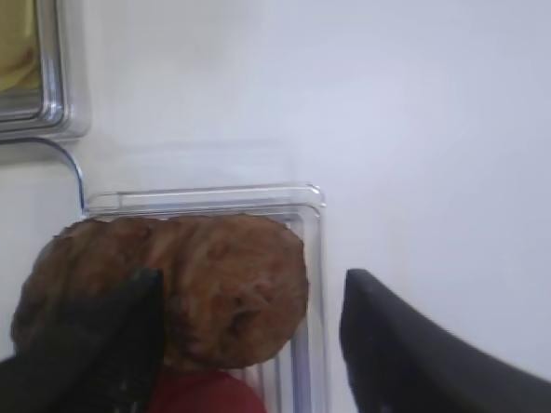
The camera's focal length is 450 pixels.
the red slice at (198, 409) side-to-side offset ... left by 3.2 centimetres
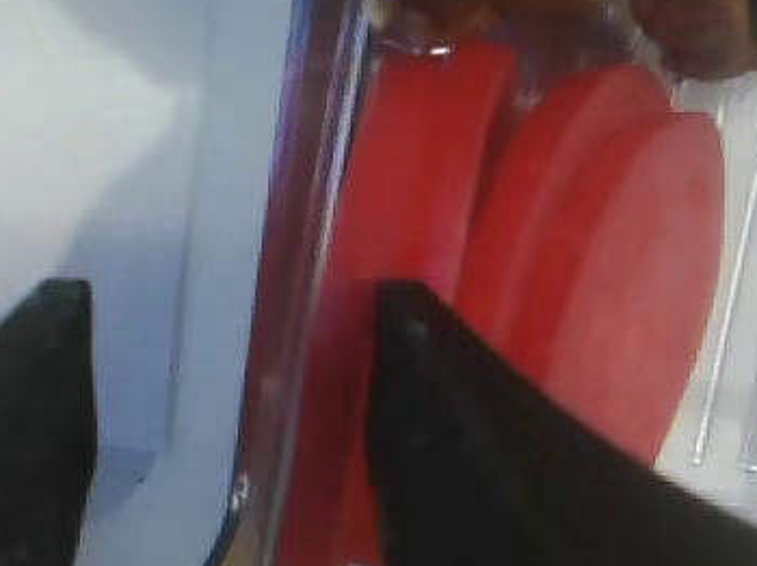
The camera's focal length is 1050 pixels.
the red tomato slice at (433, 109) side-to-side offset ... right by 2.6 centimetres
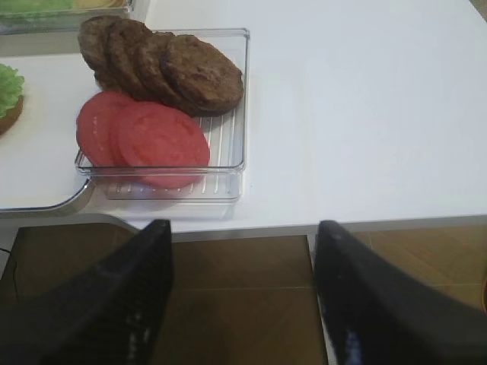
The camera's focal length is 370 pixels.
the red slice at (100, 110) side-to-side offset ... left by 11.9 centimetres
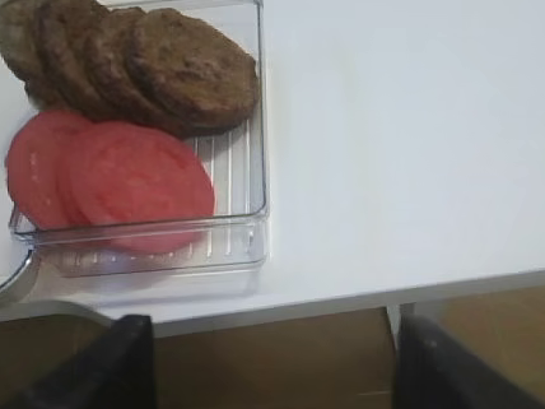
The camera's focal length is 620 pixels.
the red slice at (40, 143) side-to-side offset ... left by 12.7 centimetres
